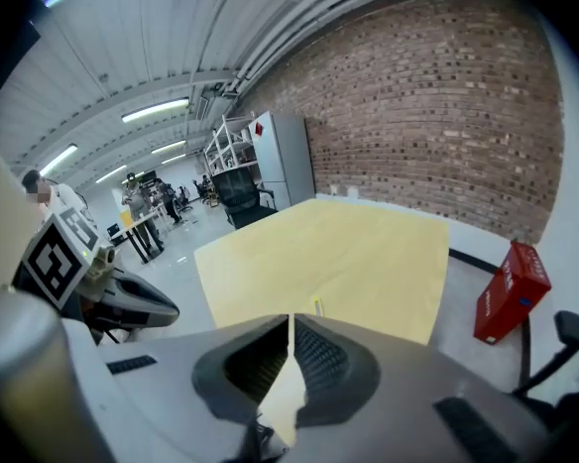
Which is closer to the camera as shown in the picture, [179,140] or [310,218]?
[310,218]

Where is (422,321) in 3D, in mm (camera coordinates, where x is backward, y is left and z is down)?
(-138, -177, 118)

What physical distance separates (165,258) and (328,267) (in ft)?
9.608

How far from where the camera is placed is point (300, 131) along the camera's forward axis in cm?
172.8

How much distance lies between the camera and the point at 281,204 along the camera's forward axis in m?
2.029

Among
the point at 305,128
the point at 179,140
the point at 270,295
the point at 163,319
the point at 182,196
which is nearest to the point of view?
the point at 163,319

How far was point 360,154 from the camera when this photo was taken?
1427mm

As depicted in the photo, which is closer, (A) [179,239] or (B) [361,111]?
(B) [361,111]

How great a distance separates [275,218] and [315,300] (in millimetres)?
415

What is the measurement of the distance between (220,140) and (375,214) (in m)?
4.165

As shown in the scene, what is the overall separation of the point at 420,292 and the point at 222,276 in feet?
1.269

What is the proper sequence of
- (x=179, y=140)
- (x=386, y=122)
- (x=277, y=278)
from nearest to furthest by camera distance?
(x=277, y=278) < (x=386, y=122) < (x=179, y=140)

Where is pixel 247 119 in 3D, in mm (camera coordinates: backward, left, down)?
(-2346, 765, -2041)

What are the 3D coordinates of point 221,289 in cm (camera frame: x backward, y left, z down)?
(-28.1, 14.0, 11.7)

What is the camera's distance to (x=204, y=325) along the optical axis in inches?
39.28

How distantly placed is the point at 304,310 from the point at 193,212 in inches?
218.79

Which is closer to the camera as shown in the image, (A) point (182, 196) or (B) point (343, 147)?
(B) point (343, 147)

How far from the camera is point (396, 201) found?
133.8cm

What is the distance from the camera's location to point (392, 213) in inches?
17.39

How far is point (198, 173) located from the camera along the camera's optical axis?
4788 mm

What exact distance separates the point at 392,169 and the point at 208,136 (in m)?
5.419

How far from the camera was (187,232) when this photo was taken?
9.854ft

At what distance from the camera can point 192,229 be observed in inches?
122.03
